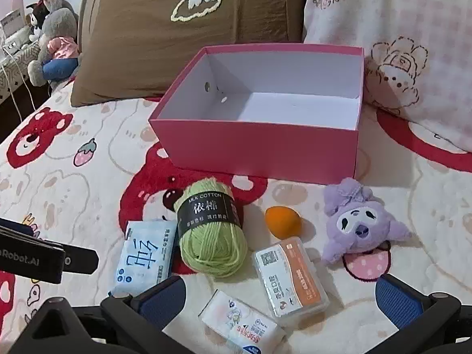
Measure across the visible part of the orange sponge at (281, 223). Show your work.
Real size ≈ 4.7 cm
Edges: (265, 223), (303, 223)
Size in pixels = 303 - 265 = 38 px
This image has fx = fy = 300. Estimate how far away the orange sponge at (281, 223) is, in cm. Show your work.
Depth = focal length * real size / size in pixels = 300 * 4.7 / 38 = 37.1 cm
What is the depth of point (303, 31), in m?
0.493
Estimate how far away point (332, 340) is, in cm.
29.1
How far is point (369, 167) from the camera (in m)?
0.418
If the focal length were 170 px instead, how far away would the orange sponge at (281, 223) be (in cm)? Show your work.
Depth = focal length * real size / size in pixels = 170 * 4.7 / 38 = 21.0 cm
